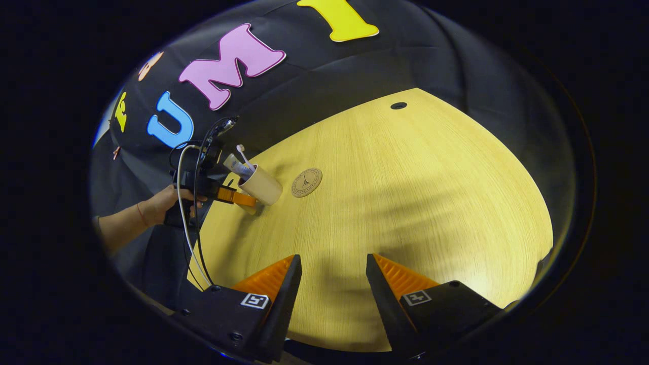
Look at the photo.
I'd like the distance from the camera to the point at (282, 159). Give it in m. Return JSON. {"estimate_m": 0.562}
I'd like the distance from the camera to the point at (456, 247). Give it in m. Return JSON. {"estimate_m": 0.141}
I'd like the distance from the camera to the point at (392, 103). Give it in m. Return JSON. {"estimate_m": 0.439}
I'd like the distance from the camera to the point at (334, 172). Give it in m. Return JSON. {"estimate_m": 0.368}
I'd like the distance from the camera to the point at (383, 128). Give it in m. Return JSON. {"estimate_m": 0.380}
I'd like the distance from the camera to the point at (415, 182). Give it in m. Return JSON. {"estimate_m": 0.239}
